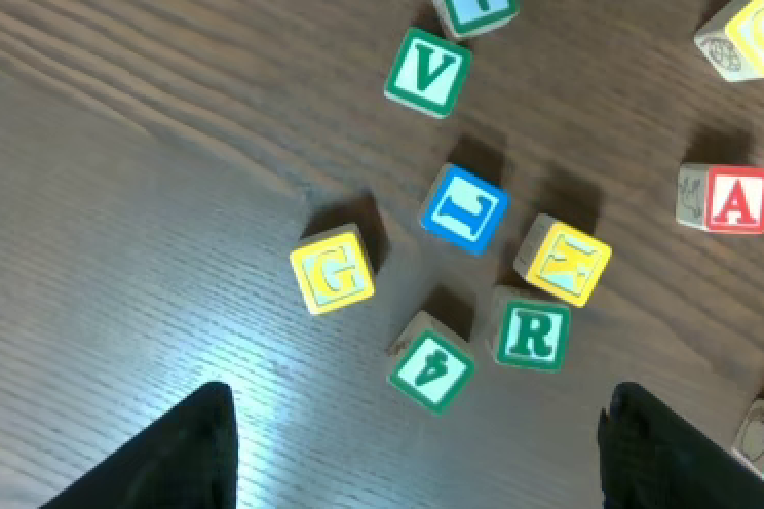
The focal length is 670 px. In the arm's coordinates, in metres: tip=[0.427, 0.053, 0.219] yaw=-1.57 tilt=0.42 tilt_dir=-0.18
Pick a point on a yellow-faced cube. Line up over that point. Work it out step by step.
Yellow-faced cube: pixel (329, 257)
Spot straight below the gripper: (373, 233)
Error right in the picture ≈ -0.020 m
Error up in the picture ≈ -0.007 m
Picture right, in the arm's axes = (cos(yaw), sin(yaw)) = (cos(-1.57), sin(-1.57)) = (0.001, -1.000)
Picture up, in the arm's axes = (-sin(yaw), cos(yaw)) = (1.000, 0.001)
Move = error right * picture right + error up * picture up = -0.020 * (0.001, -1.000) + (-0.007) * (1.000, 0.001) = (-0.007, 0.020) m
Target = tip + move = (0.427, 0.053) + (-0.007, 0.020) = (0.420, 0.073) m
Distance to move = sqrt((-0.007)^2 + 0.020^2) = 0.021 m
Lined up before the move (within 0.02 m)? 0.021 >= 0.02, so no
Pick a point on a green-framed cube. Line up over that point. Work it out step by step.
Green-framed cube: pixel (434, 62)
Spot straight below the gripper: (373, 233)
Error right in the picture ≈ 0.025 m
Error up in the picture ≈ 0.077 m
Picture right, in the arm's axes = (cos(yaw), sin(yaw)) = (cos(-1.57), sin(-1.57)) = (0.001, -1.000)
Picture up, in the arm's axes = (-sin(yaw), cos(yaw)) = (1.000, 0.001)
Move = error right * picture right + error up * picture up = 0.025 * (0.001, -1.000) + 0.077 * (1.000, 0.001) = (0.077, -0.025) m
Target = tip + move = (0.427, 0.053) + (0.077, -0.025) = (0.504, 0.028) m
Distance to move = sqrt(0.077^2 + (-0.025)^2) = 0.081 m
Lined up before the move (within 0.02 m)? 0.081 >= 0.02, so no
